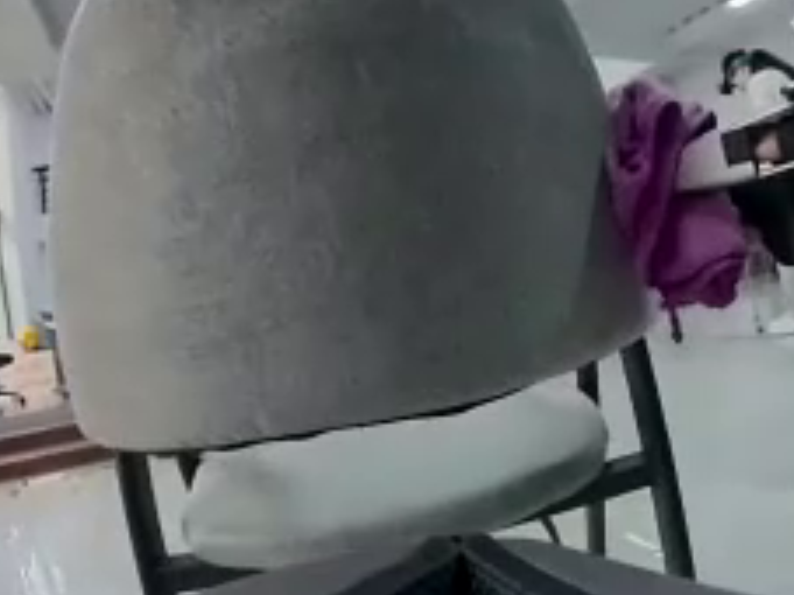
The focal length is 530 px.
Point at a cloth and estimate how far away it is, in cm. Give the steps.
Pixel: (687, 243)
Edge pixels: (642, 83), (699, 304)
Size in pixels = sqrt((699 - 642)^2 + (304 - 83)^2) = 228 px
Physical size ≈ 14.3 cm
Depth = focal length * physical size / size in pixels = 530 * 14.3 / 228 = 33.2 cm
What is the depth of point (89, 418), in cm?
29.8
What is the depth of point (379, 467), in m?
0.462
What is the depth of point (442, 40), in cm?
23.9
